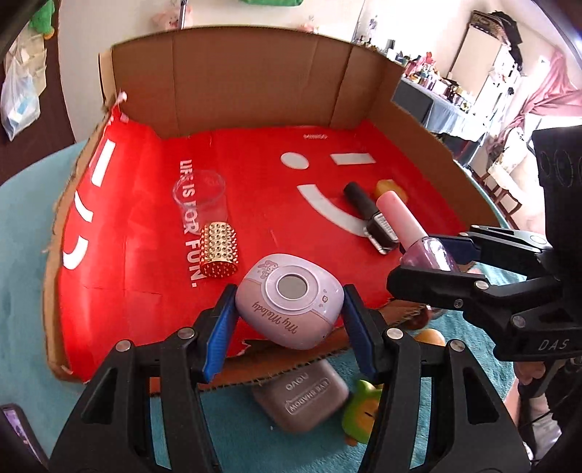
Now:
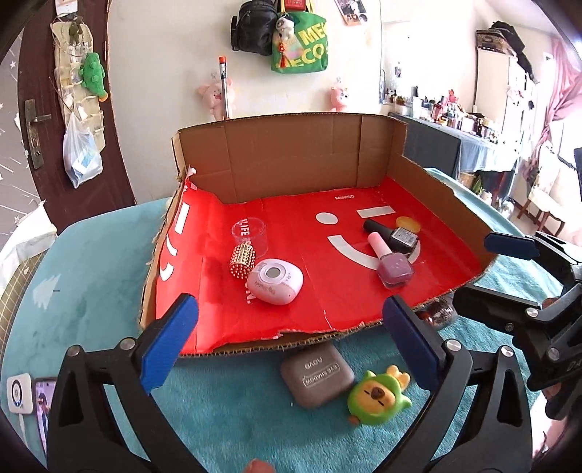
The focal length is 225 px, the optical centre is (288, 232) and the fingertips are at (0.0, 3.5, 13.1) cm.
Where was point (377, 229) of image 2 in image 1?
[358, 182]
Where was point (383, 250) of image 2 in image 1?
[371, 209]
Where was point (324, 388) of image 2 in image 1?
[313, 411]
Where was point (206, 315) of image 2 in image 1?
[136, 312]
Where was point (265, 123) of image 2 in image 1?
[227, 37]
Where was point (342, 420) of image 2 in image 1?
[337, 442]
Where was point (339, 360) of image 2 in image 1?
[329, 373]
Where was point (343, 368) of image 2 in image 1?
[336, 383]
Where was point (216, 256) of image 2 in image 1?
[148, 216]
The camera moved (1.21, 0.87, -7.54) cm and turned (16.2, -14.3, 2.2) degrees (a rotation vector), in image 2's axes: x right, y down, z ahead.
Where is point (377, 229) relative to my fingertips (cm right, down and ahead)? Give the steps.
Match in image 1: (358, 182)
Lens distortion: small
Without the rotation = (358, 182) rotated by (-16.2, 14.3, -2.2) degrees = (423, 241)
Parallax in x = 423 - 377 = 46 px
Pixels from centre = 423 - 288 = 135 px
Depth = (focal length * move right - pixels from centre * move ahead) / parallax = (225 * 1.21 - 135 * (-7.54)) / 46 = (272.25 - (-1017.9)) / 46 = 1290.15 / 46 = 28.0 cm
Right of the camera ≈ 11.6 cm
Down from the camera ≈ -0.4 cm
Offset = (right, down, depth) - fingertips = (11.6, -0.4, 28.0) - (0.0, 3.5, 13.1) = (11.6, -3.9, 14.9) cm
Between the fingers? no
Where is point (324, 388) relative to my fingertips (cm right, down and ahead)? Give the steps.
Match in image 1: (313, 411)
Lens distortion: too large to triangulate
Depth by eye ≈ 13.3 cm
Right of the camera ≈ 2.6 cm
Down from the camera ≈ 11.4 cm
Offset = (right, down, depth) - fingertips = (2.6, 11.4, 13.3) - (0.0, 3.5, 13.1) = (2.6, 7.9, 0.2) cm
Between the fingers? no
